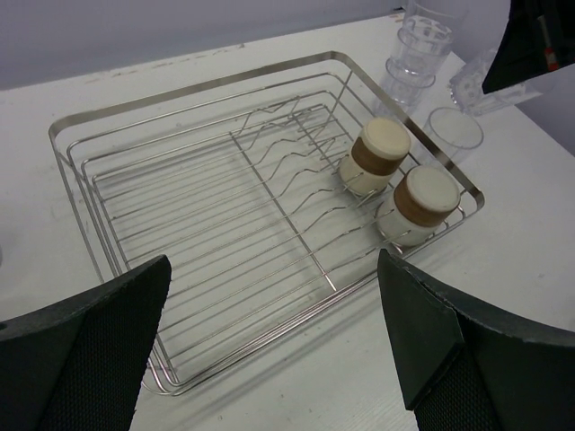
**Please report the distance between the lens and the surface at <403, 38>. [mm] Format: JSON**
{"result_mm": 513}

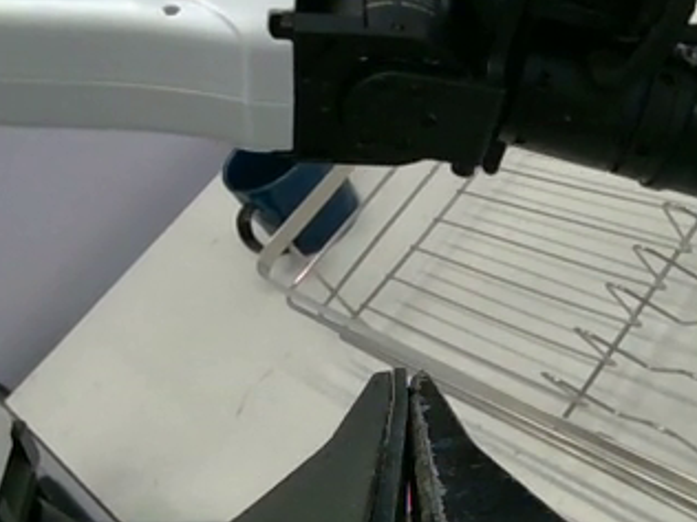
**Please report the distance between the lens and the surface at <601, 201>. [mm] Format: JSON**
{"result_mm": 615}

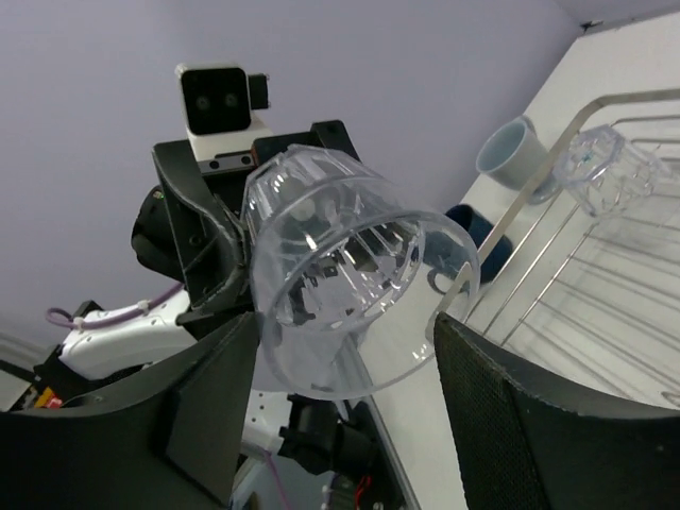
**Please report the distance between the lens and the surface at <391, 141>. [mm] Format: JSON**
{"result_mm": 758}

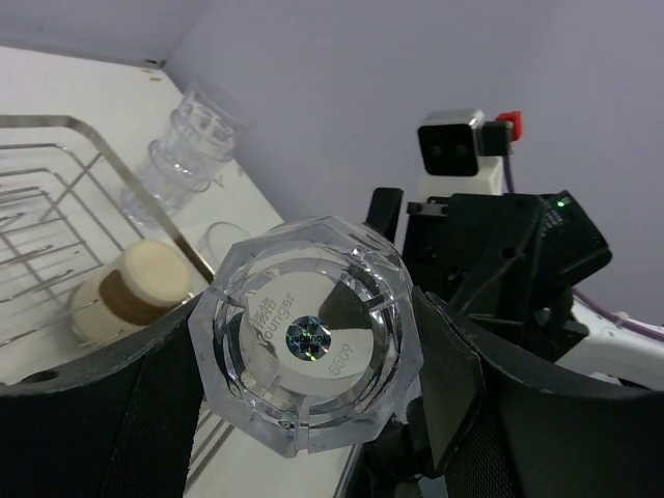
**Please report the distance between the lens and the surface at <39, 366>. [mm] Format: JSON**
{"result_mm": 334}

